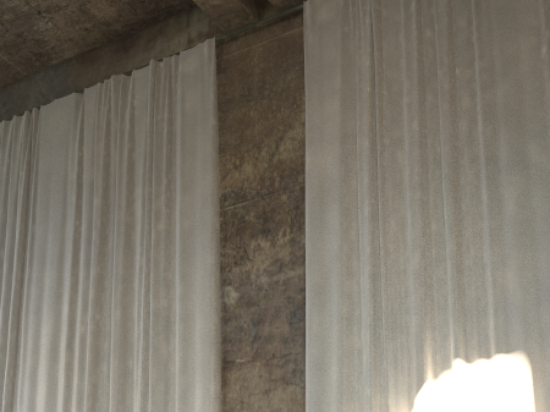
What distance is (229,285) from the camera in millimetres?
10673

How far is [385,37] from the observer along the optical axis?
10.7 m

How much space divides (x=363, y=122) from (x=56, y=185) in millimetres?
3881

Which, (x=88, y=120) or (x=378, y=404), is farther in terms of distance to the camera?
(x=88, y=120)

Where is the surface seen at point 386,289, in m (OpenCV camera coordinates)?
(0.98, 0.72, 9.44)

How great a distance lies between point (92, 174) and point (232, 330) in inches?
111

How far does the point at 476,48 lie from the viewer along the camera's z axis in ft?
33.1

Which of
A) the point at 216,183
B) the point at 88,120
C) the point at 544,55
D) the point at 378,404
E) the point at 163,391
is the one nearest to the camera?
the point at 378,404

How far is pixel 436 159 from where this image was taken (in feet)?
32.2

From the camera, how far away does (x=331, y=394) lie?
9291mm

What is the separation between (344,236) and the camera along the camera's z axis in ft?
32.7

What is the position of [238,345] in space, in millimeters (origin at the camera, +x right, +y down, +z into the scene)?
(-351, 1323, 10292)

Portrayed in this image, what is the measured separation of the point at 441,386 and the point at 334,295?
1.45m

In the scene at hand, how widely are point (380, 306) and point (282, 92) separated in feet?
9.52

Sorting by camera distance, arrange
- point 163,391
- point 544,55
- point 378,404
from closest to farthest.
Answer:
1. point 378,404
2. point 544,55
3. point 163,391

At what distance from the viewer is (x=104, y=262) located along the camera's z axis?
37.9 feet

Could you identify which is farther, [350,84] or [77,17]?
[77,17]

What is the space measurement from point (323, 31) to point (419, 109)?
162cm

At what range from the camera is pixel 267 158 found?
36.5 feet

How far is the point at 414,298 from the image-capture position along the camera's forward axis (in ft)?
30.2

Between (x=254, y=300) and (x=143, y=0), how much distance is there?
398cm

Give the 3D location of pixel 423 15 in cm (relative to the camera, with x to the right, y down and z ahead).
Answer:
(142, -177, 1060)

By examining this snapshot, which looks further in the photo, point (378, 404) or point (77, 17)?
point (77, 17)
